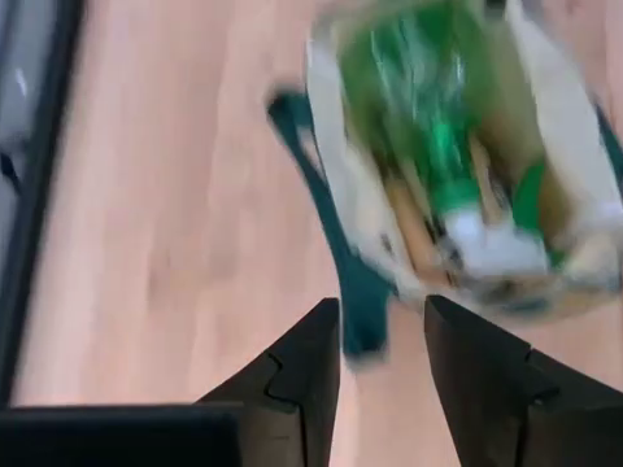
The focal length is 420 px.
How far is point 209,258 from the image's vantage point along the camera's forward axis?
363mm

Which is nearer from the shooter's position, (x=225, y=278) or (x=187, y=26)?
(x=225, y=278)

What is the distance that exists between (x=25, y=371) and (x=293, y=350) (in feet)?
1.325

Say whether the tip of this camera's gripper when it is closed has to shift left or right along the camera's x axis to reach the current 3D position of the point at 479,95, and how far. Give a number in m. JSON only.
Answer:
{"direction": "right", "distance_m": 0.077}

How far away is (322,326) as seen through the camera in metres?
0.086

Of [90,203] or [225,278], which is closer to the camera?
[225,278]

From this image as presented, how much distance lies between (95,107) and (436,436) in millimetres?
421

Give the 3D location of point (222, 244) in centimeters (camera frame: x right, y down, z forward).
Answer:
(-7.5, 0.9, 36.3)

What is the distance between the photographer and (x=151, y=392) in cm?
35.1

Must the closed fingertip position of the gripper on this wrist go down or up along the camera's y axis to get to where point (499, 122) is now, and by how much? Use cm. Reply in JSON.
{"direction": "up", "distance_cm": 8.4}

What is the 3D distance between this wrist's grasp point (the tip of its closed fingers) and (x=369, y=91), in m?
0.171

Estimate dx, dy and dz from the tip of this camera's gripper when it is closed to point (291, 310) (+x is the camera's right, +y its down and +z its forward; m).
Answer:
(-0.033, 0.042, 0.230)

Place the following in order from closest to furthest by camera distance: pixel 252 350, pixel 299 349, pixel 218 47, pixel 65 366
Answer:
pixel 299 349, pixel 252 350, pixel 65 366, pixel 218 47

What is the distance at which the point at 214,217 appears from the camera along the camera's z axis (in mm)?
370

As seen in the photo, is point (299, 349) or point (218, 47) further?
point (218, 47)

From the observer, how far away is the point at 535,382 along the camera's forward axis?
0.196 ft

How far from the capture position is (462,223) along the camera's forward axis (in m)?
0.238

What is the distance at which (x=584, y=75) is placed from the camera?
32.3 cm

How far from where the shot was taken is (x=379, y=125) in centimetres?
24.8

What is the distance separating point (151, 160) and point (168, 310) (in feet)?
0.454

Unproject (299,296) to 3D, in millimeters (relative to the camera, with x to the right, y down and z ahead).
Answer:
(-9, 51, 340)

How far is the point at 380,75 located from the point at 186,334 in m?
0.253

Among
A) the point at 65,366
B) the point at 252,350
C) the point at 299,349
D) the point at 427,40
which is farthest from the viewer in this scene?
the point at 65,366

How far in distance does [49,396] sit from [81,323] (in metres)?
0.065

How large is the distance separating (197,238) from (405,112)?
0.693ft

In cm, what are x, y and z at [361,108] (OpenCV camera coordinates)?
(3.0, -7.4, 24.7)

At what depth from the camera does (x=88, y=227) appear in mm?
394
